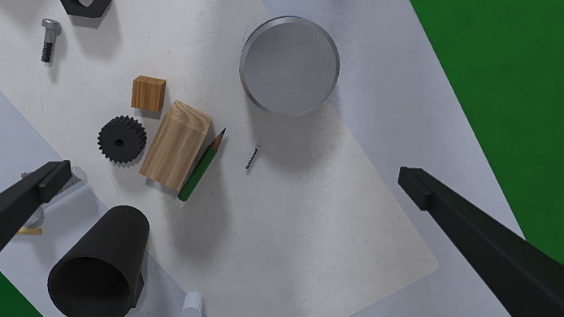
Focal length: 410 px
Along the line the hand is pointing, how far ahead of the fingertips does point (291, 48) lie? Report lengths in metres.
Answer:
I'd say 0.221 metres.
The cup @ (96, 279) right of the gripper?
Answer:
No
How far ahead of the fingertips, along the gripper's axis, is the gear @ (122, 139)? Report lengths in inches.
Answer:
Roughly 9.3 inches.
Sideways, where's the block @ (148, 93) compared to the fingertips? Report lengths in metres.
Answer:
For the block @ (148, 93): 0.079 metres to the left.
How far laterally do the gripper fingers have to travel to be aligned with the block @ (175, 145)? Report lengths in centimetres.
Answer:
Something like 5.1 centimetres to the left.
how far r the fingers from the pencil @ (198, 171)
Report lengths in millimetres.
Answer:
The pencil @ (198, 171) is 273 millimetres away.
